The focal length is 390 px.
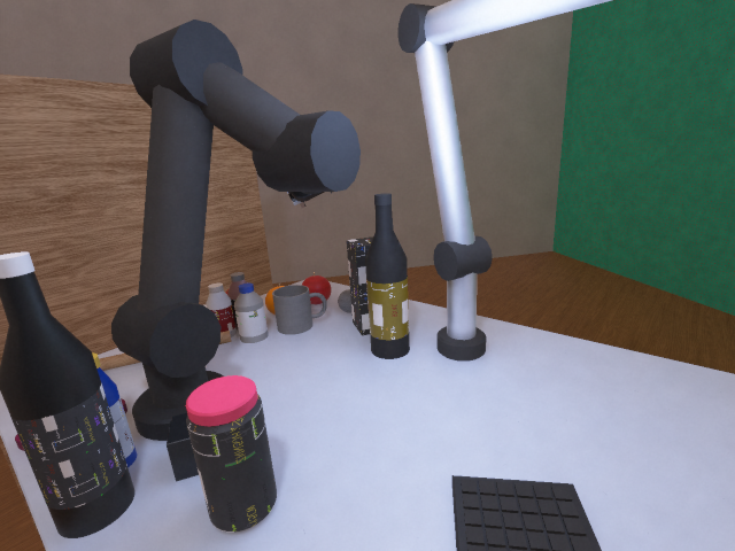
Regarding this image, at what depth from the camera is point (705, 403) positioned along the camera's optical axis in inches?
21.69

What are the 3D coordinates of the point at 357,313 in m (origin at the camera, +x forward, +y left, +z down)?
(0.827, 0.021, 0.083)

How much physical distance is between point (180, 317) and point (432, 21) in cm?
57.6

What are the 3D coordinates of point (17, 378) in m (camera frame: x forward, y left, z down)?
(0.354, 0.322, 0.095)

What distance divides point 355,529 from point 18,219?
98.0 centimetres

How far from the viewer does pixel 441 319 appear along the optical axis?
876mm

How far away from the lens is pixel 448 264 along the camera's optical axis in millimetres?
661

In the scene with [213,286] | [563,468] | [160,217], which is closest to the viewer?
[563,468]

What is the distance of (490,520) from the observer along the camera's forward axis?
1.251ft

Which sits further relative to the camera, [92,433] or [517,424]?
[517,424]

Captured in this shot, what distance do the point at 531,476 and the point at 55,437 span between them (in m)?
0.506

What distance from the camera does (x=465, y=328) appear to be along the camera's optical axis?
0.697m

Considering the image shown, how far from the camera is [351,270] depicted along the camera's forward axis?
32.21 inches

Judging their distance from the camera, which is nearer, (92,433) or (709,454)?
(92,433)

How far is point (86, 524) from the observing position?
0.408 metres

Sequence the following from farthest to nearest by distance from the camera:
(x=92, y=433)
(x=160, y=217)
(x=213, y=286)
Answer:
(x=213, y=286)
(x=160, y=217)
(x=92, y=433)

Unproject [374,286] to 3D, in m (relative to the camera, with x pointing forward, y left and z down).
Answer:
(0.687, -0.013, 0.019)

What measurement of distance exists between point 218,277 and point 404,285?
78.7 centimetres

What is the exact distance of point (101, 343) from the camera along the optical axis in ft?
3.369

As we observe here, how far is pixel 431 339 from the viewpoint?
789 mm

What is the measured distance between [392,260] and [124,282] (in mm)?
800

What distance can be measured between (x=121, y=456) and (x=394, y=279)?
45.2 centimetres
